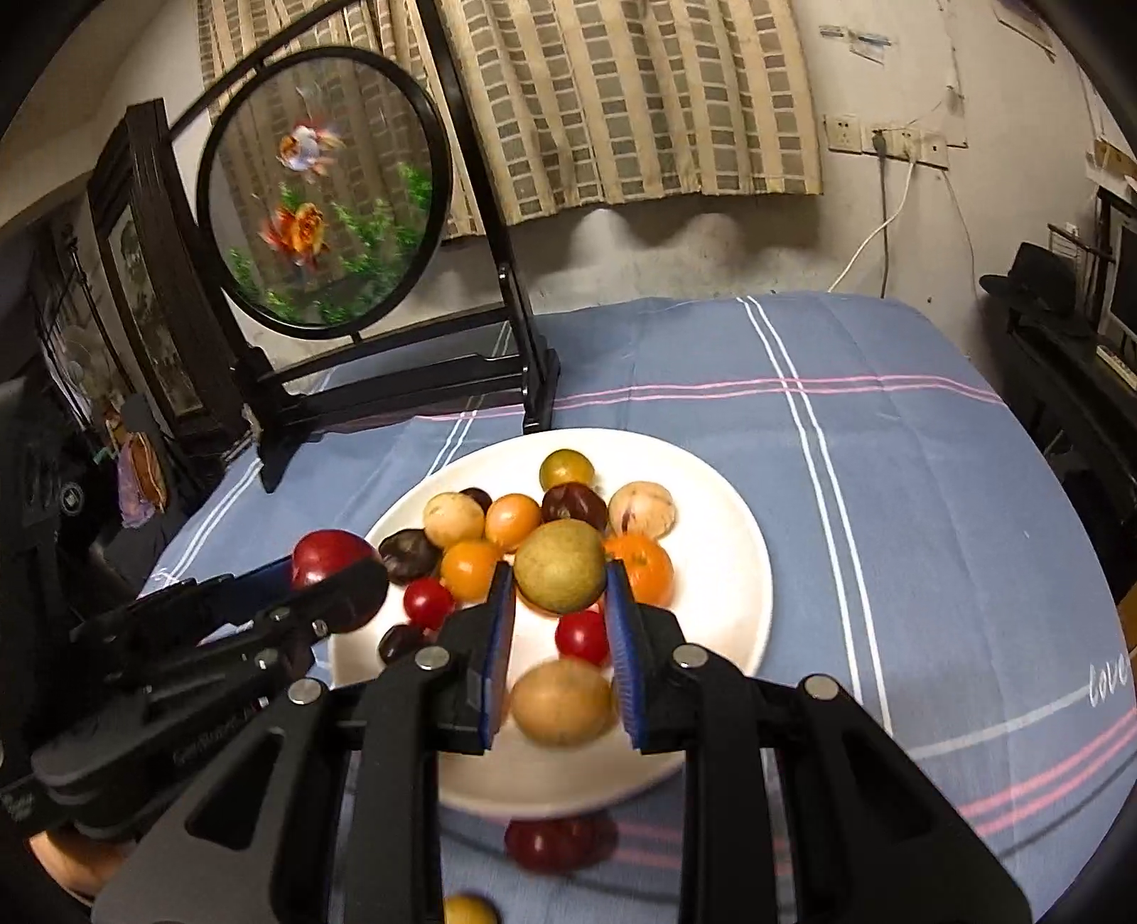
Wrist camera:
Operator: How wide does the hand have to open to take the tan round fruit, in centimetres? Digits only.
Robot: 2.5
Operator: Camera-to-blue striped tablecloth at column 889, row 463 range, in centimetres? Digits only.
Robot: 23.9
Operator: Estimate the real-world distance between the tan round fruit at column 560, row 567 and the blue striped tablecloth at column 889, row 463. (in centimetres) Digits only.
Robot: 26.0
